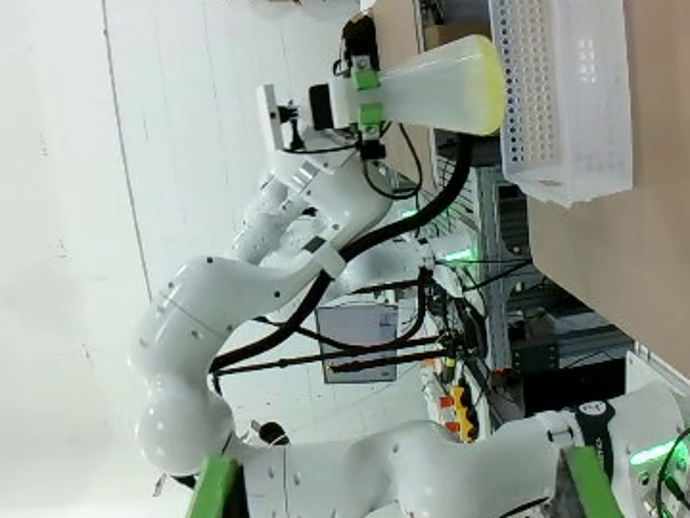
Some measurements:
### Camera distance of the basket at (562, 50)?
Roughly 0.60m from the viewpoint.

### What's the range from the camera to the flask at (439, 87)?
Looks like 0.66m.

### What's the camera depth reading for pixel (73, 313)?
Looks like 4.31m.

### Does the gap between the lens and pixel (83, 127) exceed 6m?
no

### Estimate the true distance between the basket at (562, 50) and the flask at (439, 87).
Around 0.13m.

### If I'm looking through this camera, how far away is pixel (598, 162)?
Roughly 0.63m from the viewpoint.

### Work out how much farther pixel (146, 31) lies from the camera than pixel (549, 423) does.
3.08m more distance.

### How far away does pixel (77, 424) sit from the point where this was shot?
Approximately 4.48m.

